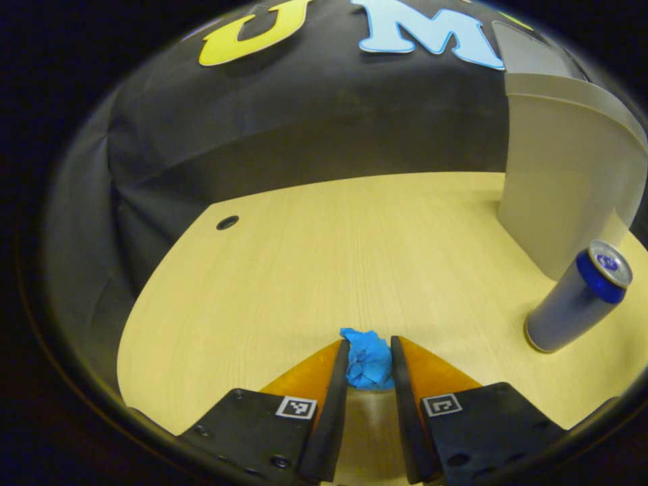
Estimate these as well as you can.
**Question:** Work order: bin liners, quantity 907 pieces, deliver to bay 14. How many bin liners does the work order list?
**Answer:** The work order lists 907 pieces.

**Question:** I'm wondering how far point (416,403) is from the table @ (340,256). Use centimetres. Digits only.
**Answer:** 23.1

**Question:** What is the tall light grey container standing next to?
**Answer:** It is standing next to a silver and blue can.

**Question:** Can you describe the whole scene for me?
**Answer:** A two-jawed gripper reaches over a light wood tabletop, seen through a wide, rounded lens. A bin-like container and a drink can are on the right side. Dark fabric hangs behind the table, with large yellow and light blue letters on it.

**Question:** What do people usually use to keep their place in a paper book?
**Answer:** A bookmark

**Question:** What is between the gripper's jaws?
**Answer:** A small crumpled piece of bright blue material is between the jaws.

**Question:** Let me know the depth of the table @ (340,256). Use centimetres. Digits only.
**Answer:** 28.1

